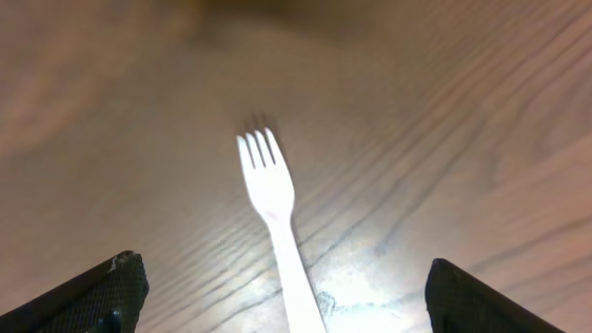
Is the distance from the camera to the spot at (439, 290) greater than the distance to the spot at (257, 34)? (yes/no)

No.

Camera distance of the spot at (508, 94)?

195 mm.

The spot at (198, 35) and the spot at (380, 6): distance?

99 mm.

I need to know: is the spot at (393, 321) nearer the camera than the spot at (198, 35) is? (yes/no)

No.

